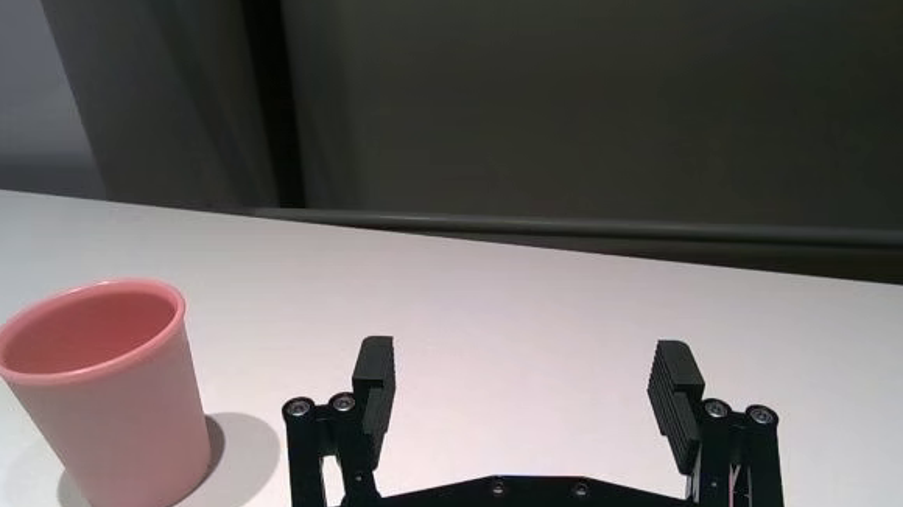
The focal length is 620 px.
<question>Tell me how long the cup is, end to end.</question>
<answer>Somewhere around 9.8 cm.</answer>
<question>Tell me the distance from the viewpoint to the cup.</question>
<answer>I'd estimate 21.3 cm.</answer>
